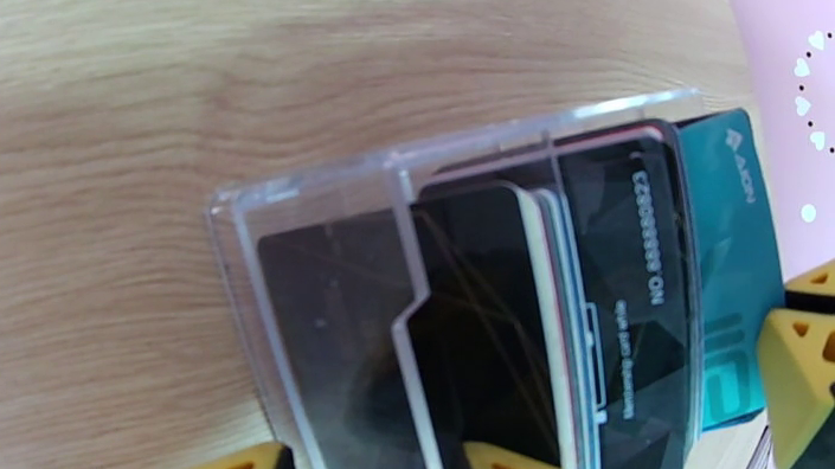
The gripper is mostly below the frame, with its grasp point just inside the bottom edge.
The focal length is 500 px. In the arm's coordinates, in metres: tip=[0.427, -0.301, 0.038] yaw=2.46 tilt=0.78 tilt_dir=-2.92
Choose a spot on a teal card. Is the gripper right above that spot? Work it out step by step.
Teal card: at (738, 251)
Going straight down, the gripper lands at: (344, 444)
Error right in the picture: about 0.078 m
Error up in the picture: about 0.040 m
Picture right, in the arm's axes = (cos(yaw), sin(yaw)) = (cos(2.46), sin(2.46)) = (-0.777, 0.630)
Picture up, in the arm's axes = (-sin(yaw), cos(yaw)) = (-0.630, -0.777)
Move = error right * picture right + error up * picture up = 0.078 * (-0.777, 0.630) + 0.040 * (-0.630, -0.777) = (-0.086, 0.018) m
Target = tip + move = (0.427, -0.301) + (-0.086, 0.018) = (0.341, -0.283) m
Length of the move = sqrt((-0.086)^2 + 0.018^2) = 0.088 m
Lined up (within 0.02 m)? 0.088 >= 0.02, so no
